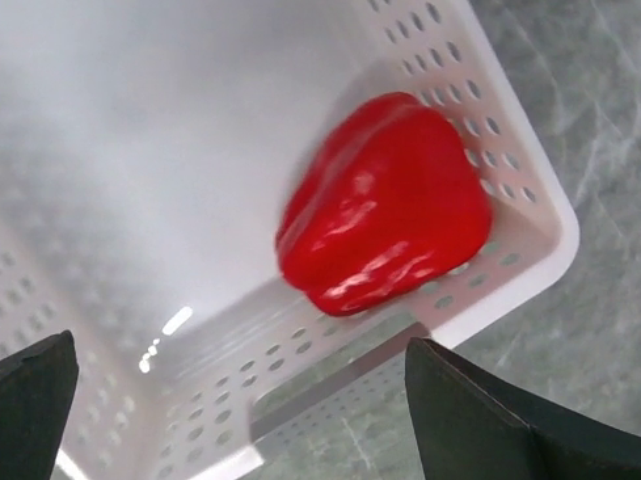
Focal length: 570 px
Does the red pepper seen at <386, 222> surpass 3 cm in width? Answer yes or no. yes
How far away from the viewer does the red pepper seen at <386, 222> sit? It's about 8 in away.
